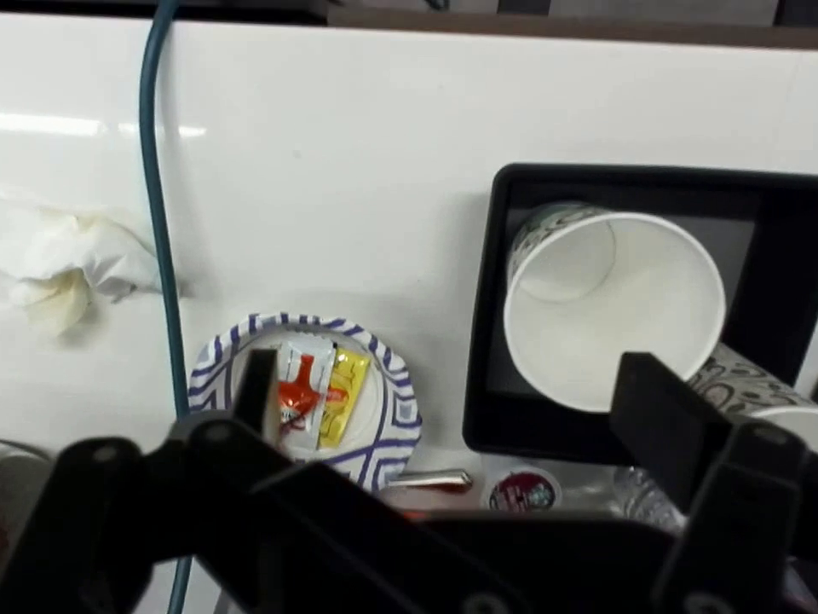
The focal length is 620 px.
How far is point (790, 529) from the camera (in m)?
0.09
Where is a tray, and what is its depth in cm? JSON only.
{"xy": [767, 218], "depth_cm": 35.1}
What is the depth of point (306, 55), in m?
0.35
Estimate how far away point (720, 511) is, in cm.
8.8
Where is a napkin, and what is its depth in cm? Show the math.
Pixel: (70, 252)
Opposite edges: (45, 332), (70, 206)
Size in the image = √((70 − 45)² + (332 − 206)²) = 128 px
Real size ≈ 8.4 cm
Distance from the camera = focal length × real size ÷ size in the image = 620 × 8.4 ÷ 128 = 40.7 cm
